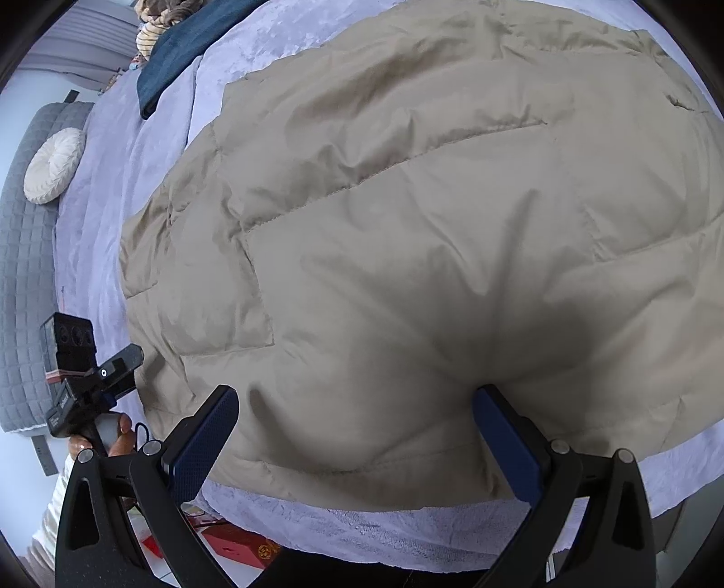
In this image, the spot at <439, 455> is behind the spot at <507, 233> by roughly 30 millimetres.
